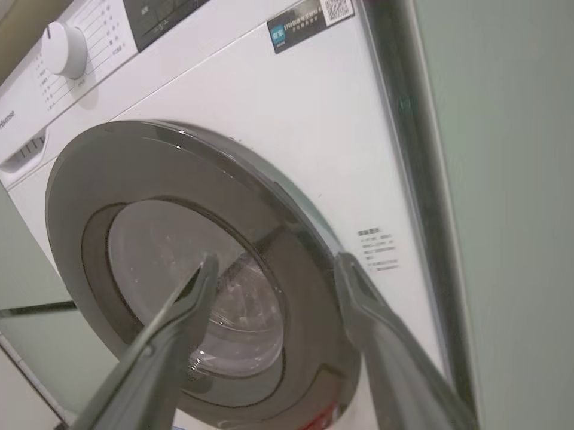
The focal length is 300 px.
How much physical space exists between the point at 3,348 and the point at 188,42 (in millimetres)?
1185

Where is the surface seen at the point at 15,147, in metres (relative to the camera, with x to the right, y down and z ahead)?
(-0.429, -0.109, 0.444)

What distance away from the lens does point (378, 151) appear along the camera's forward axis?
0.26 m

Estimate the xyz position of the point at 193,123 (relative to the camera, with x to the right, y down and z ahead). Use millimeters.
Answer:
(-98, -95, 311)

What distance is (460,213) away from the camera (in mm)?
270

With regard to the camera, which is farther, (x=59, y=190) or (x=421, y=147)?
(x=59, y=190)

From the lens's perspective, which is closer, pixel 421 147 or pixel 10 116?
pixel 421 147

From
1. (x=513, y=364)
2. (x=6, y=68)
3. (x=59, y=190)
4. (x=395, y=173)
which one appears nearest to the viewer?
(x=395, y=173)

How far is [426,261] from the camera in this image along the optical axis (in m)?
0.29

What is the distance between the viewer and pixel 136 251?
430 mm

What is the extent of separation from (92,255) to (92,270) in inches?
1.19

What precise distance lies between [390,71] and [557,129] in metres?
0.13

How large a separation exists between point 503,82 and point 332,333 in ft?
0.87

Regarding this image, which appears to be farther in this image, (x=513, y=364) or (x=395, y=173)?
(x=513, y=364)

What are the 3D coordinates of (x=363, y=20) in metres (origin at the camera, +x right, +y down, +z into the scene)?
(0.058, -0.148, 0.235)

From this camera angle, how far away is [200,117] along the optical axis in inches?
12.02

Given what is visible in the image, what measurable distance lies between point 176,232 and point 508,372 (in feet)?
1.38

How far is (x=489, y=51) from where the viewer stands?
22.3 cm

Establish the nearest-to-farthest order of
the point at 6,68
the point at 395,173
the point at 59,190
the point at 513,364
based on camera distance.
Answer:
the point at 395,173
the point at 513,364
the point at 59,190
the point at 6,68

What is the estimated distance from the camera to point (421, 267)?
0.29 m

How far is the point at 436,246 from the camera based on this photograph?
0.954 feet

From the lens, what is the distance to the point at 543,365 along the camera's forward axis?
294mm

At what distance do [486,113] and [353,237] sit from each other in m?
0.15
